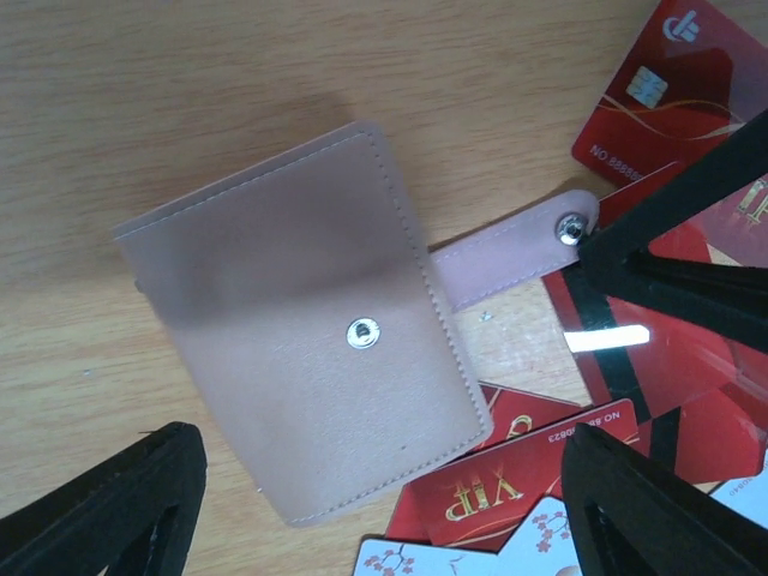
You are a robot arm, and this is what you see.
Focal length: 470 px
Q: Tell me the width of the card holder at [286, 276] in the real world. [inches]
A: 3.0 in.
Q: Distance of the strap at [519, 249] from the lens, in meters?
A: 0.146 m.
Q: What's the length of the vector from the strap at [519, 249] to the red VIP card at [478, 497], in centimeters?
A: 9.4 cm.
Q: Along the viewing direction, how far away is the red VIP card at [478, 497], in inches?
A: 6.8 in.
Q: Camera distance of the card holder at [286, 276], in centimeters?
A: 12.5 cm.
